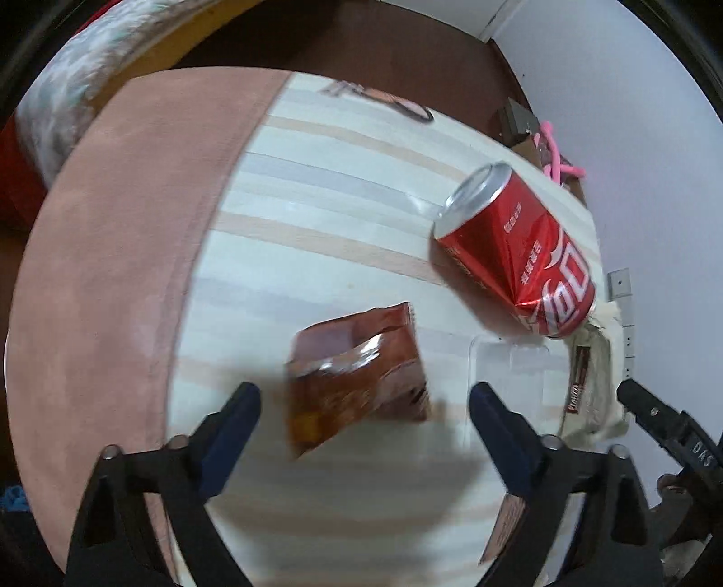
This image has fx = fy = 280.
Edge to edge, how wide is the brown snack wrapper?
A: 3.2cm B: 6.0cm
B
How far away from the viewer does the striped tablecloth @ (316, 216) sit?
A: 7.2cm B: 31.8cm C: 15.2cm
C
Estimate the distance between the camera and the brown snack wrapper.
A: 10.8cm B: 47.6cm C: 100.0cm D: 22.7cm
A
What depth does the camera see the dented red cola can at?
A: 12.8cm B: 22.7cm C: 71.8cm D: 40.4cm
A
